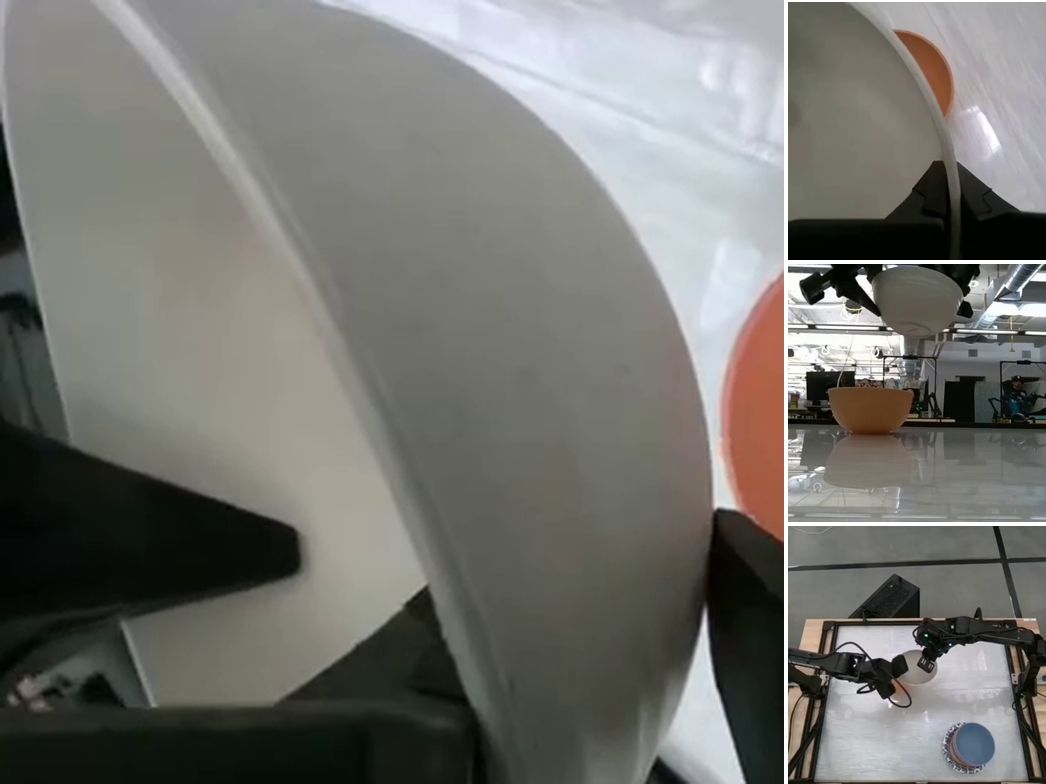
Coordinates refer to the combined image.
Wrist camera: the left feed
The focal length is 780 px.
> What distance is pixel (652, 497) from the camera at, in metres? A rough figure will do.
0.08
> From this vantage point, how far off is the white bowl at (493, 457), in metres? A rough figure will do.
0.06
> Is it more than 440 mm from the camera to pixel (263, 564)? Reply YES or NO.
NO.
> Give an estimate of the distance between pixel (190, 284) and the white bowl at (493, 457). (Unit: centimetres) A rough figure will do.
12
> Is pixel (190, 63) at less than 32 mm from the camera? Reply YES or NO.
NO.
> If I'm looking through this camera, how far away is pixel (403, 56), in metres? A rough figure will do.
0.09
